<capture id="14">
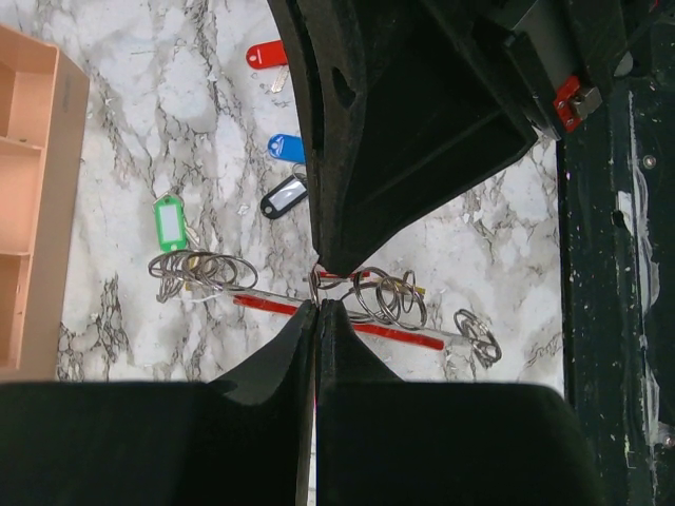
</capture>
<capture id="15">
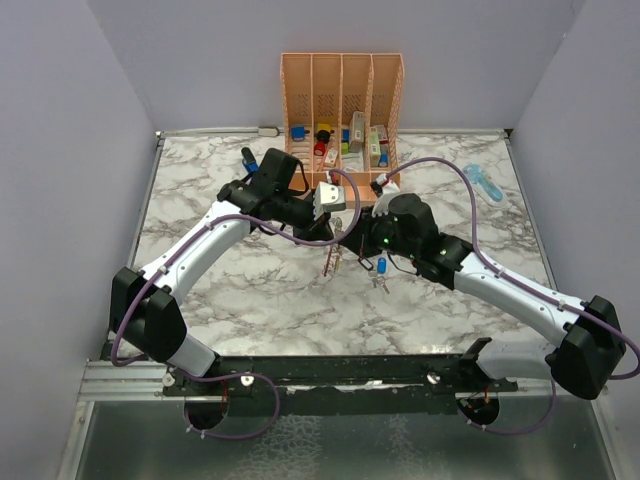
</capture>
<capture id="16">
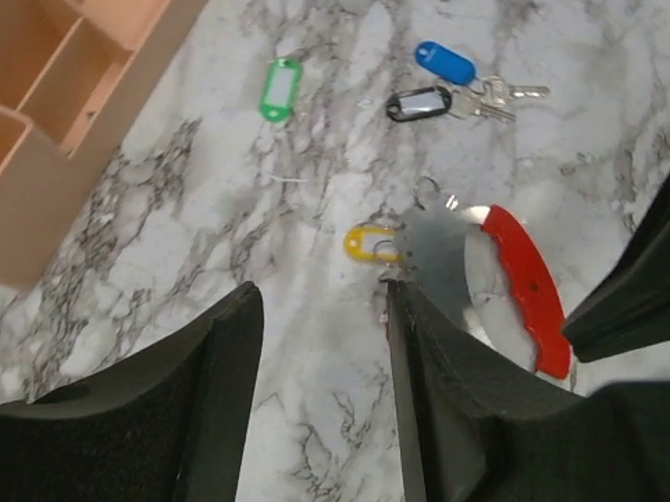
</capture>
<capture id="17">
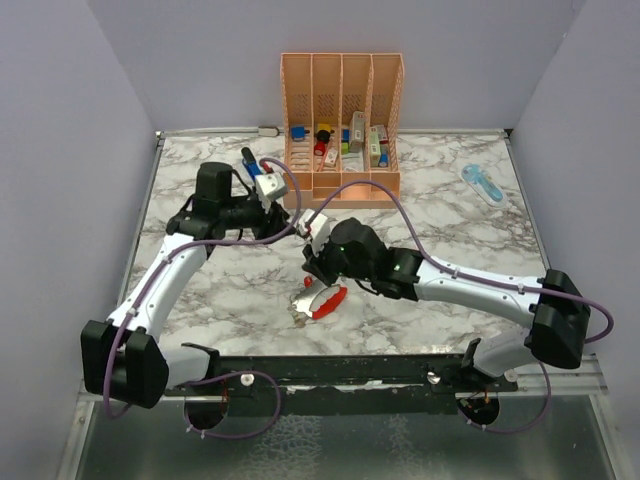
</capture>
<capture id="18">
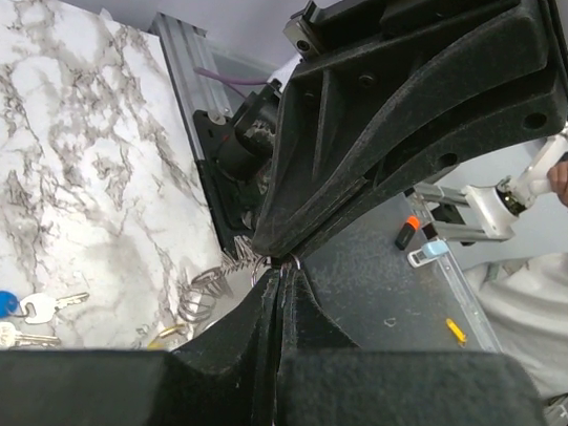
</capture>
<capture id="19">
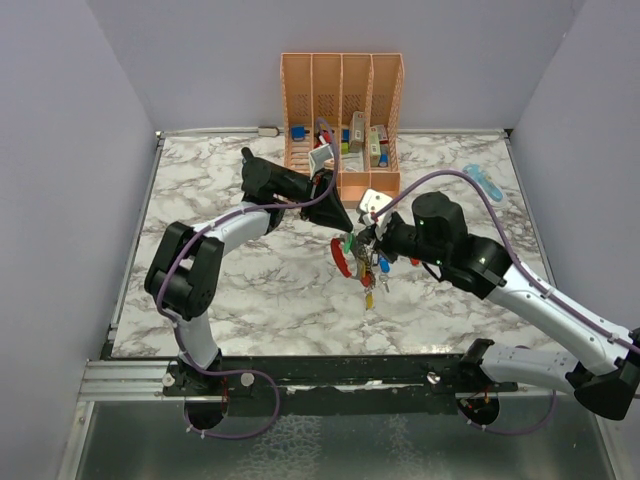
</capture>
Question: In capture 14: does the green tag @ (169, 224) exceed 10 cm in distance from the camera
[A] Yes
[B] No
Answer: [A]

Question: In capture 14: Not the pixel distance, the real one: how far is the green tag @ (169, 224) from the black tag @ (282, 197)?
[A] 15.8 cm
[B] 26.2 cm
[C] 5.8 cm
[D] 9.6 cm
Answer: [D]

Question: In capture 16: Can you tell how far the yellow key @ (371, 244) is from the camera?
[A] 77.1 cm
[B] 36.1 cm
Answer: [B]

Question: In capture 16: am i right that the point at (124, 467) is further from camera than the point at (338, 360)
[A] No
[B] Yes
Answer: [A]

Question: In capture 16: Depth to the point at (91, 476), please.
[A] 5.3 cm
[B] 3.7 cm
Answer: [A]

